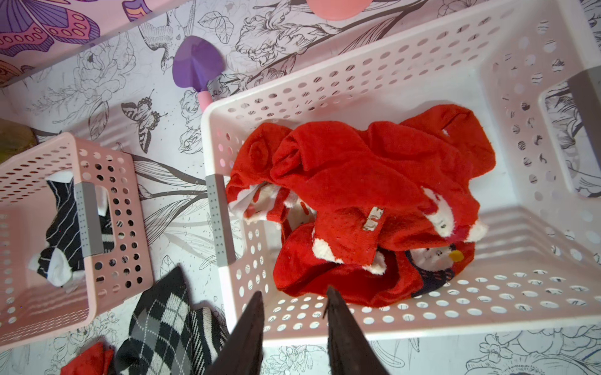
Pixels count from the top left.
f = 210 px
Which way is the white basket at 390,77 from the gripper, left or right? Right.
For alignment with the white basket at 390,77, how much vertical motion in the tool frame does the gripper need? Up: 8.2 cm.
Would the gripper still be short of the white basket at 390,77 after advancing 35 cm in the direction it points? Yes or no? No.
